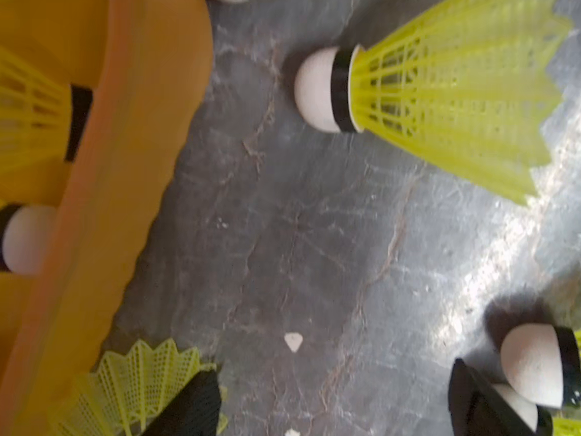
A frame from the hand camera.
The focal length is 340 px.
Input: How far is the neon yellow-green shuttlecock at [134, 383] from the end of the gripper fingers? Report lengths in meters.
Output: Approximately 0.120 meters.
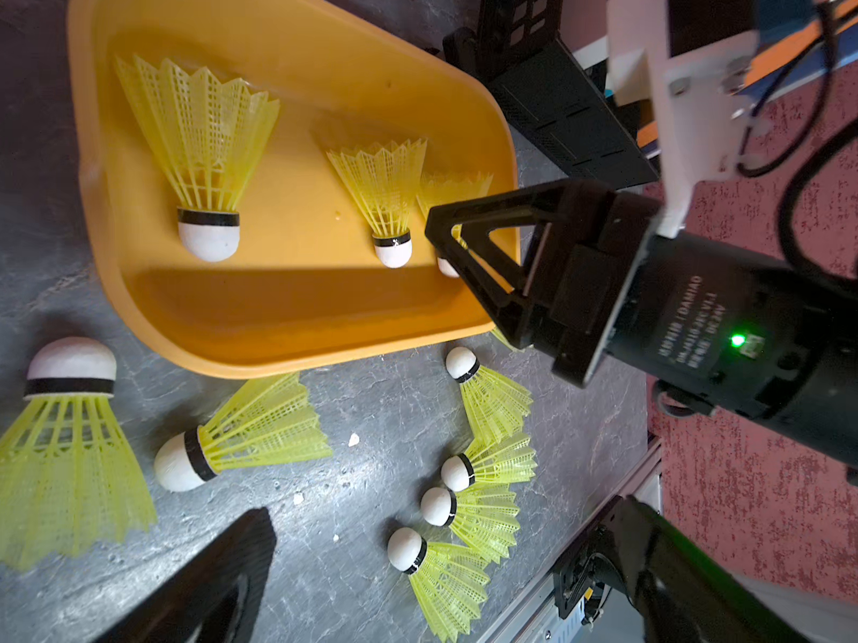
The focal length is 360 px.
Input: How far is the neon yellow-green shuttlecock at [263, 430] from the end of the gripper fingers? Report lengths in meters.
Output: Approximately 0.125 meters.
